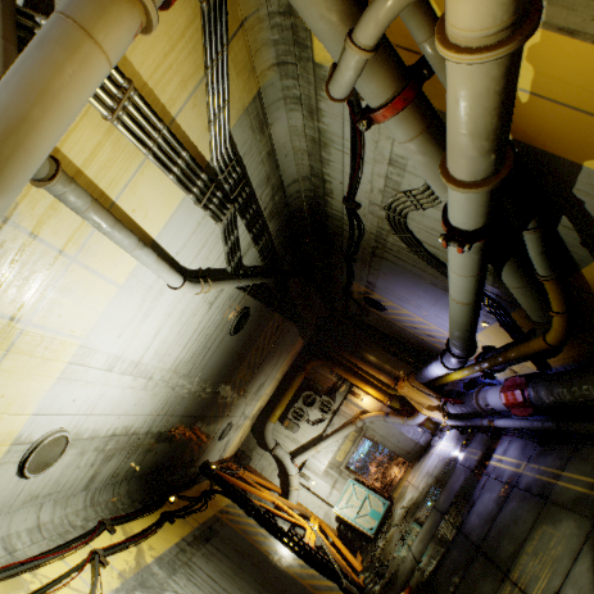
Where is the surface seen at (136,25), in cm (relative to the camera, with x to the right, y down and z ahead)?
(-126, -211, 322)

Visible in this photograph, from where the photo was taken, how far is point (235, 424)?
16.3 meters

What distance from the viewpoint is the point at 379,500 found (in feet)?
58.6

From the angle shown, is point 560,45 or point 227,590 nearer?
point 560,45

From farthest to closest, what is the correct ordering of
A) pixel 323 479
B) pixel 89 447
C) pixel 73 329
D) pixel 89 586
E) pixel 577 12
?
pixel 323 479
pixel 89 447
pixel 89 586
pixel 73 329
pixel 577 12

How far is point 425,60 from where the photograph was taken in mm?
4521

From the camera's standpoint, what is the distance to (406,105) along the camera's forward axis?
14.9ft

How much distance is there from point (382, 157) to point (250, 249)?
334 cm

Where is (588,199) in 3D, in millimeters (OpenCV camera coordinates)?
(3426, -1131, 5292)

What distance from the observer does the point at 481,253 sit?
17.7 ft

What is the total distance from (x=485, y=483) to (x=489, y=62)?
1026cm

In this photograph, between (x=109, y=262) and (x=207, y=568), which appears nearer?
(x=109, y=262)

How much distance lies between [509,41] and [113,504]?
32.7 feet

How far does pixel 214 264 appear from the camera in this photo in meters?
7.69

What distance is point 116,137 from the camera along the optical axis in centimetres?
425

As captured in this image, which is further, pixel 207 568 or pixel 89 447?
pixel 207 568

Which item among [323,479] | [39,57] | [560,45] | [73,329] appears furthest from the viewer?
[323,479]

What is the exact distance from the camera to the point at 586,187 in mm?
5155

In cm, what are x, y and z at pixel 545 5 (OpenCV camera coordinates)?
(203, -239, 374)

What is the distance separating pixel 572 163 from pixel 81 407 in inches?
286

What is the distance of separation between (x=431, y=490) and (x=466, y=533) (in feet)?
14.8

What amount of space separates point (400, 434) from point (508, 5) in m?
18.5

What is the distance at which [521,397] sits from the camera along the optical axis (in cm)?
947
